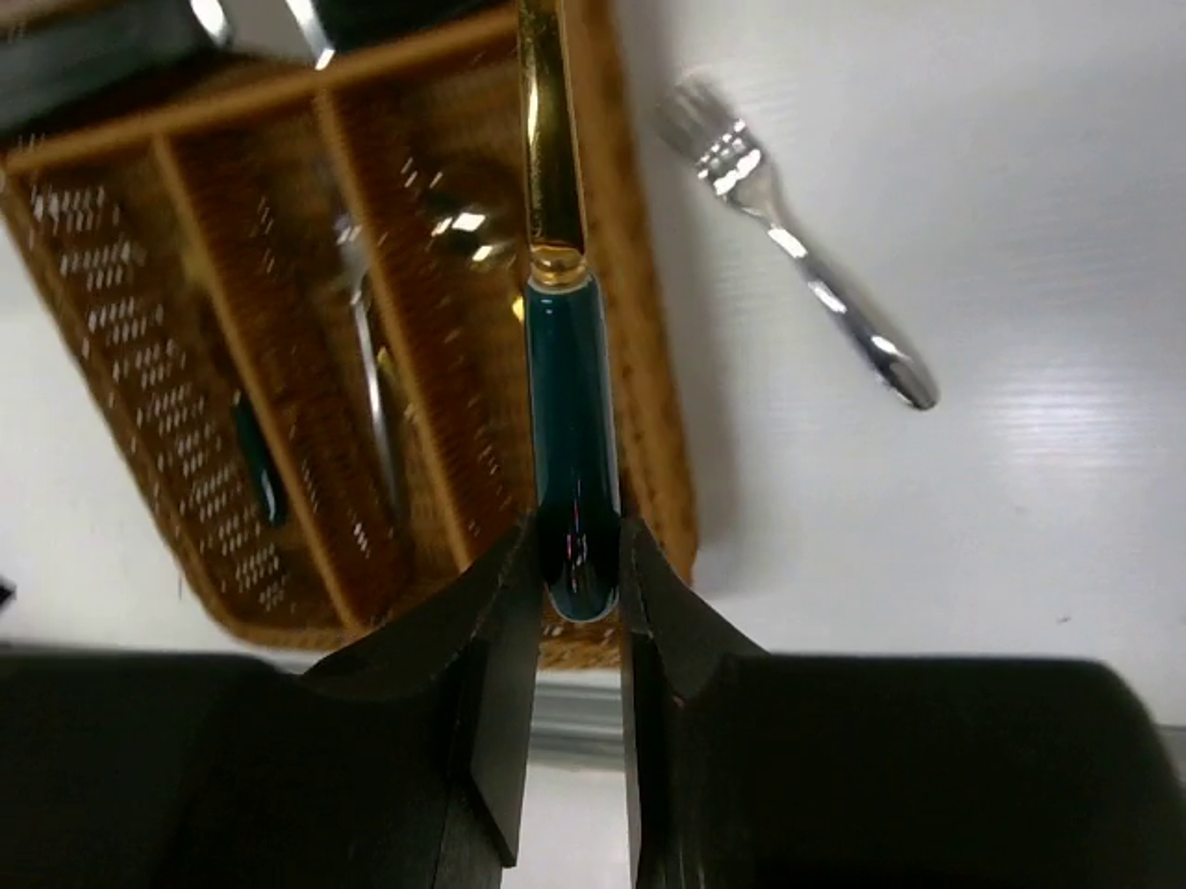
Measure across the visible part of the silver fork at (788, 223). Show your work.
Physical size ≈ 16.2 cm
Edges: (670, 92), (937, 388)
Size in the image = √((937 - 670)² + (388 - 92)²) = 399 px
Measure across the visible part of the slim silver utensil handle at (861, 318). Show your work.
Physical size ≈ 9.3 cm
Edges: (794, 235), (931, 406)
Size in the image = √((931 - 794)² + (406 - 235)²) = 219 px
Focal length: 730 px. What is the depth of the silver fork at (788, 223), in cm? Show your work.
Distance = focal length × physical size / size in the image = 730 × 16.2 / 399 = 29.6 cm
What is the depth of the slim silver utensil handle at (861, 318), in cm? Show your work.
Distance = focal length × physical size / size in the image = 730 × 9.3 / 219 = 31.0 cm
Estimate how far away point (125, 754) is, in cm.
3.1
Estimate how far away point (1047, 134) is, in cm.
25.3
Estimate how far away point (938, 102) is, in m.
0.259
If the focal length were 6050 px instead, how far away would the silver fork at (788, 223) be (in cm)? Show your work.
Distance = focal length × physical size / size in the image = 6050 × 16.2 / 399 = 245.6 cm
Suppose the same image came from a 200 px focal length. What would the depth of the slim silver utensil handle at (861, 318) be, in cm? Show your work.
Distance = focal length × physical size / size in the image = 200 × 9.3 / 219 = 8.5 cm
